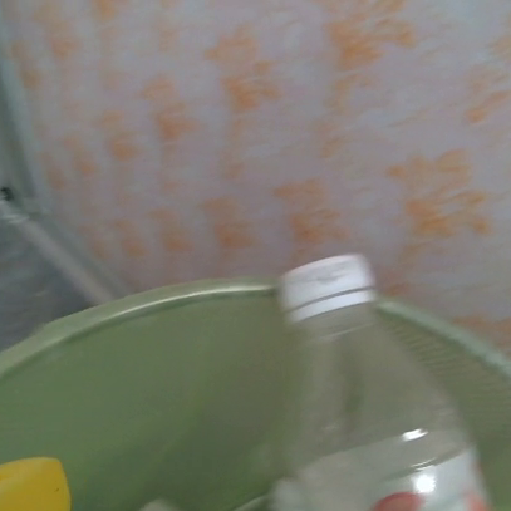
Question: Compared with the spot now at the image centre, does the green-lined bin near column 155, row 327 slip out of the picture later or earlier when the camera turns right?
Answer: Earlier.

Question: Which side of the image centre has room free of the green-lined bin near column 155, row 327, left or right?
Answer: Right.

